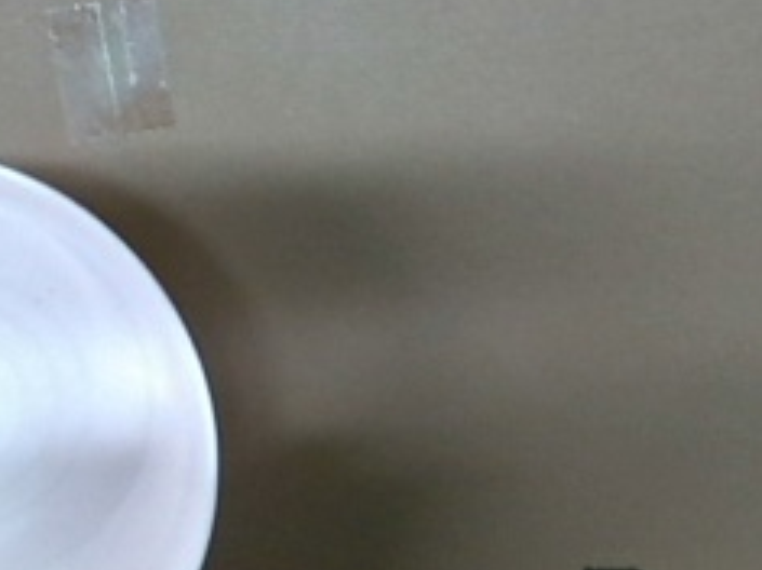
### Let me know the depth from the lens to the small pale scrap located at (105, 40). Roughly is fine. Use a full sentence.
The small pale scrap located at (105, 40) is at a depth of 27 centimetres.

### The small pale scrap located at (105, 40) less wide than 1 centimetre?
no

